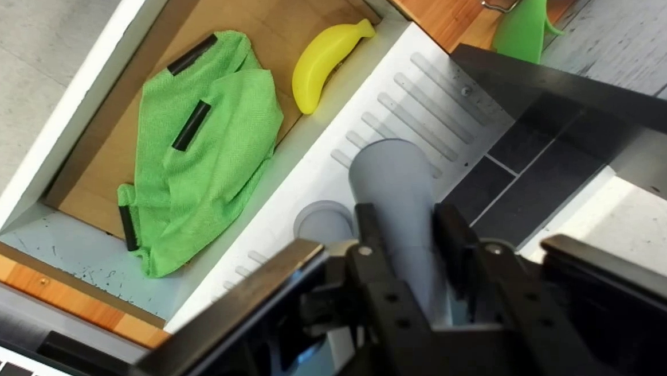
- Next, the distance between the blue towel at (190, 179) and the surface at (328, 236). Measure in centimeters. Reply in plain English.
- I'd need a view that shows the blue towel, and this one doesn't.
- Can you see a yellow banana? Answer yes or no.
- Yes
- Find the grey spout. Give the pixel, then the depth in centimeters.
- (393, 172), 17.2 cm
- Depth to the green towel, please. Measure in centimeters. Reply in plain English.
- It's 37.3 cm away.
